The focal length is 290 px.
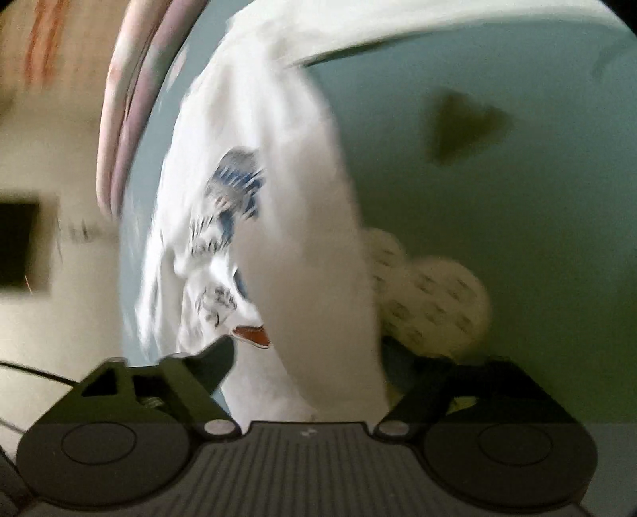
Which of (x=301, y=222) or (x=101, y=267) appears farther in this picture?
(x=101, y=267)

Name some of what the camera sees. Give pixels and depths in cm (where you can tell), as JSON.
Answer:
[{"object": "small orange label", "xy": [255, 336]}, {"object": "pale wall", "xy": [60, 318], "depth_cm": 146.6}]

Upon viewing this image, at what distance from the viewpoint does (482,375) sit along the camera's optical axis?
0.240 ft

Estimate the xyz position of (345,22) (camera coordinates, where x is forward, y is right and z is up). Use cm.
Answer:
(14.2, 2.5, 16.6)

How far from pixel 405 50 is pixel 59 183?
2627 millimetres

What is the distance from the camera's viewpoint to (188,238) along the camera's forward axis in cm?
34.6

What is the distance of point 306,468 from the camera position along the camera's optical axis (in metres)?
0.05

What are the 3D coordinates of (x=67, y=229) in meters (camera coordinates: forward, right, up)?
(1.647, -1.782, 0.332)

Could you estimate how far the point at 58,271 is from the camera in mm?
1535

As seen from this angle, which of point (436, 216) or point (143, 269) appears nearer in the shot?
point (436, 216)

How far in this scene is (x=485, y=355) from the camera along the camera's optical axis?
0.10 meters

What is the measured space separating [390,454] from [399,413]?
15 mm

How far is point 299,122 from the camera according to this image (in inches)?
7.02

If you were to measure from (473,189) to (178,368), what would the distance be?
0.405 ft

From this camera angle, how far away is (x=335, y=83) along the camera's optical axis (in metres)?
0.15

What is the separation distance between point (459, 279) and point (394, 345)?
0.04 m

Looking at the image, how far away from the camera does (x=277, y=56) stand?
201 mm

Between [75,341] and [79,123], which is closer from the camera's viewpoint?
[75,341]
